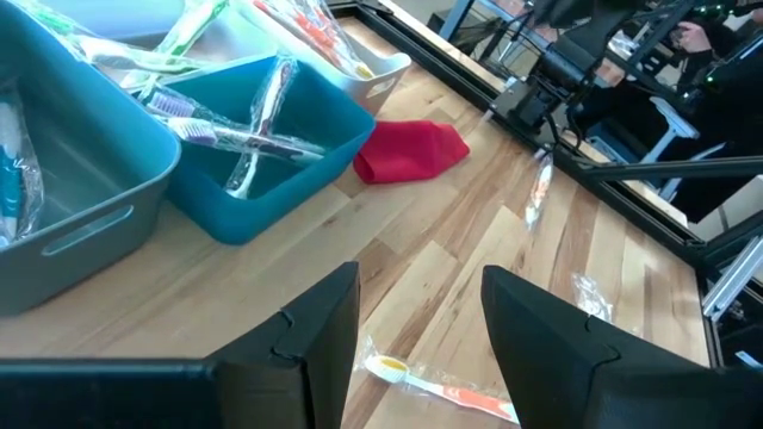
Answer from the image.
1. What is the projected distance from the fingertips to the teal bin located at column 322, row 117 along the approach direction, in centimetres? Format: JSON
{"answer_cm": 32.3}
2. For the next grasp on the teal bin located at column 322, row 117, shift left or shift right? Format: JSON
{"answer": "left"}
